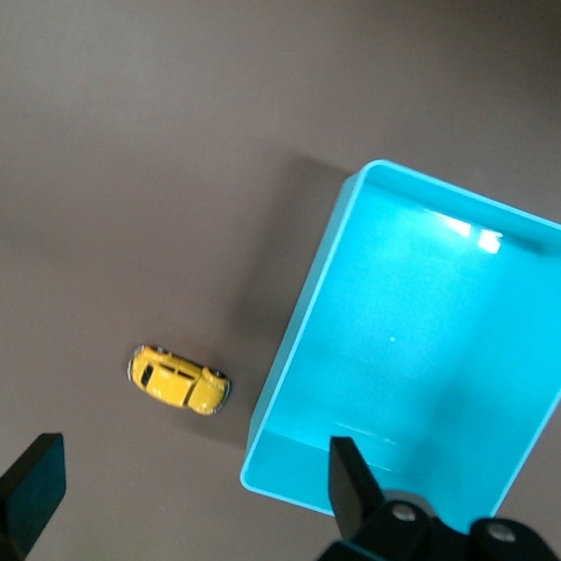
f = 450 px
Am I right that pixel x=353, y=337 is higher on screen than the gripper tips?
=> Yes.
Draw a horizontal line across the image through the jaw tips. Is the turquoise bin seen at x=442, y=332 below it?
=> No.
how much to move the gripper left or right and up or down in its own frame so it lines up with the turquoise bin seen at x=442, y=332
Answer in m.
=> Right: 0.245 m, then down: 0.033 m.
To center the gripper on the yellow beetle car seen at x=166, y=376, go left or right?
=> Left.
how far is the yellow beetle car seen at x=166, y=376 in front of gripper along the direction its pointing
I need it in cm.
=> Roughly 31.2 cm.
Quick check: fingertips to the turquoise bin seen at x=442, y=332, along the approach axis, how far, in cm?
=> Roughly 32.3 cm.
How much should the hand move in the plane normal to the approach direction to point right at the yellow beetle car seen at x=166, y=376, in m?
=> Left: 0.055 m, then down: 0.078 m.
